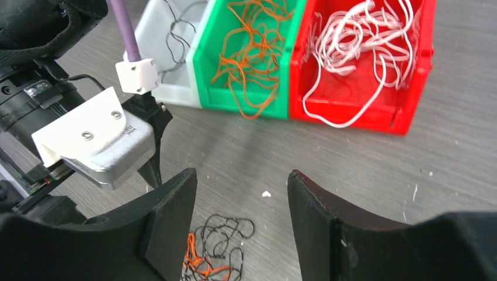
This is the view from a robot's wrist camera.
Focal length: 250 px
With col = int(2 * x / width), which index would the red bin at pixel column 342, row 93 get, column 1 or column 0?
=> Column 1
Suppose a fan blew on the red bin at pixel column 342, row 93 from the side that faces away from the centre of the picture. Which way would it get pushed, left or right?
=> Left
